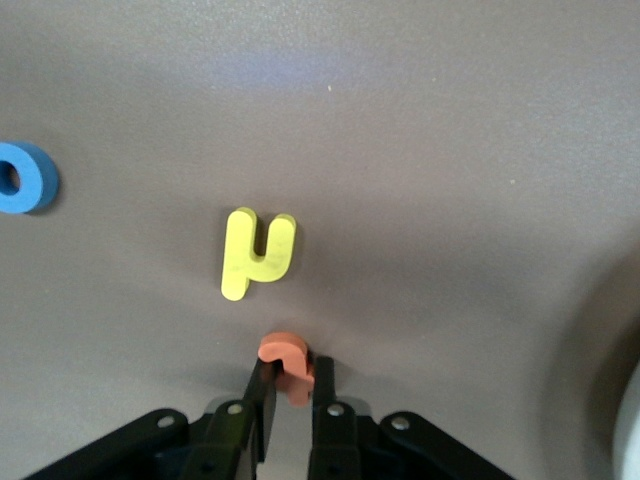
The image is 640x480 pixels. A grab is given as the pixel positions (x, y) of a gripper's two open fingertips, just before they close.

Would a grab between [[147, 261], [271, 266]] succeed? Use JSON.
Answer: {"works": false, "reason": "finger_hits_object"}

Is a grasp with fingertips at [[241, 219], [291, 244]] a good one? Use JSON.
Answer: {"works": false, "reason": "too_narrow"}

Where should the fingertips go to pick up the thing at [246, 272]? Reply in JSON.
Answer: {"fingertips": [[197, 244], [321, 265]]}

